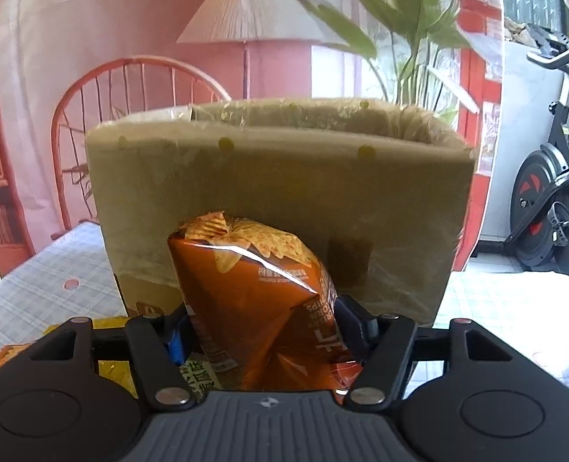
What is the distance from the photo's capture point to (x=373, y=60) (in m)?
0.487

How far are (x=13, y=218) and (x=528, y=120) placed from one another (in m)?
1.950

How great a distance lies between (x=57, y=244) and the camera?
50.3 cm

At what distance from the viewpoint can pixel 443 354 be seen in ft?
0.277

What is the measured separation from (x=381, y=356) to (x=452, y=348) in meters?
0.020

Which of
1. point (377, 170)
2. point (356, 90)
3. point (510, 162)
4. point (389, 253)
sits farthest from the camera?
point (510, 162)

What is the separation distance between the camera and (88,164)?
243 mm

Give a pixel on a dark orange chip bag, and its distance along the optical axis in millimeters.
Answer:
(253, 293), 111 millimeters

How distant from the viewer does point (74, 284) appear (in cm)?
40.3

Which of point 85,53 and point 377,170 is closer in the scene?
point 377,170

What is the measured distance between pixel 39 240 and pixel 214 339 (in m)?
0.731

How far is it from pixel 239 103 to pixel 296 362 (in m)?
0.345

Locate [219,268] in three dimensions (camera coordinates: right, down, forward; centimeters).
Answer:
(-2.2, 1.3, 11.0)

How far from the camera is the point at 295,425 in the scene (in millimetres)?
50

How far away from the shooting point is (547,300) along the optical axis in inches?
13.61

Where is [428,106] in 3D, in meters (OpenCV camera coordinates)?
(0.254, -0.215, 0.514)

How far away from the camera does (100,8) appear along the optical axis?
41.4cm

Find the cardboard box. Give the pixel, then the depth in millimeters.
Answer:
[281,200], 208 millimeters

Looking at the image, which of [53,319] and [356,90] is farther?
[356,90]
